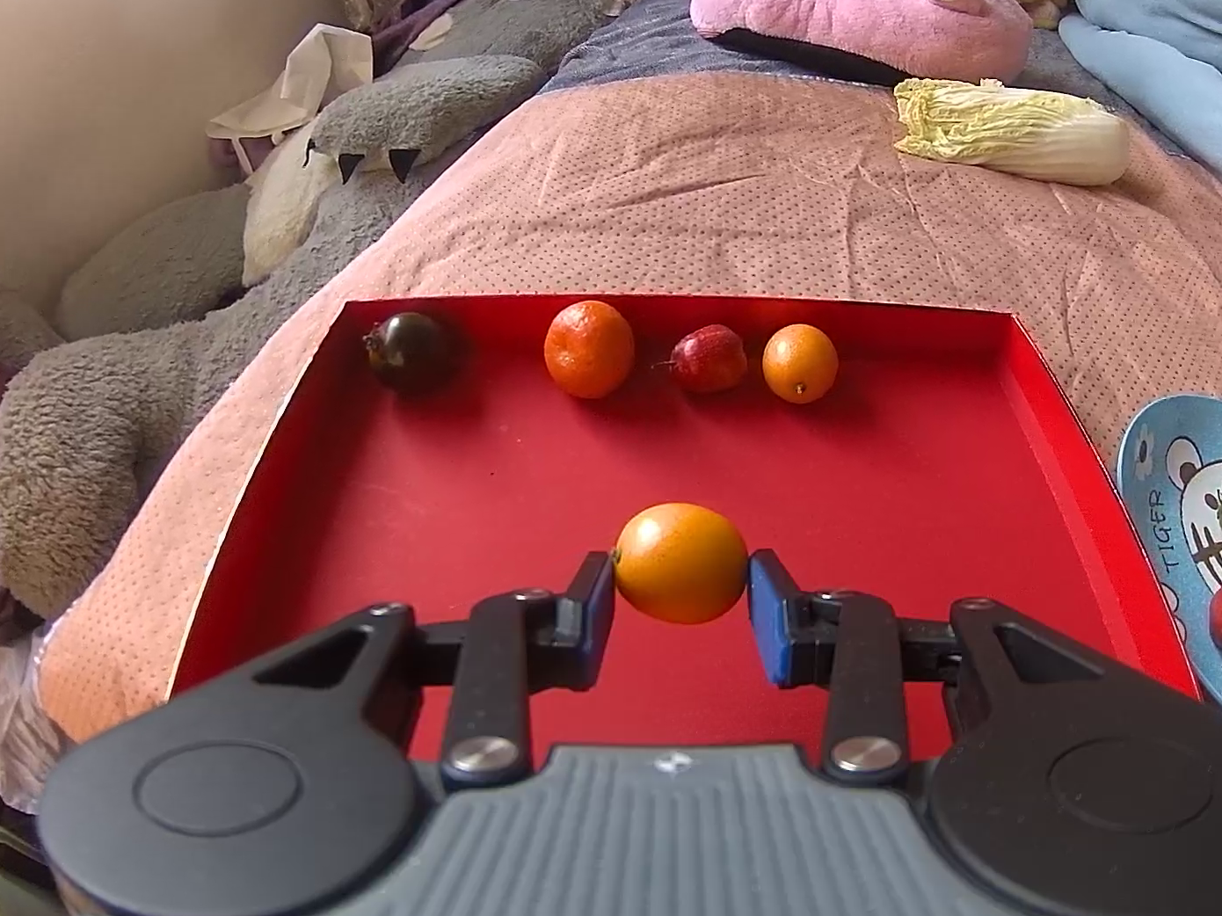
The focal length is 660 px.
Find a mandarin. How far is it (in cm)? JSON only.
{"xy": [588, 348], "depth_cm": 26.8}
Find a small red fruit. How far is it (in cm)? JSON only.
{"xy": [709, 359], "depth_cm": 27.8}
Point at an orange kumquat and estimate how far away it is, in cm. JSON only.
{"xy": [682, 562], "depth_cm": 14.2}
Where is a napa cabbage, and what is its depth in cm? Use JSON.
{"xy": [1014, 131], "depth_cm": 44.0}
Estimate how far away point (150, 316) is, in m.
0.678
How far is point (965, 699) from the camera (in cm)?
7.6
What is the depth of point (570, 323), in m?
0.272
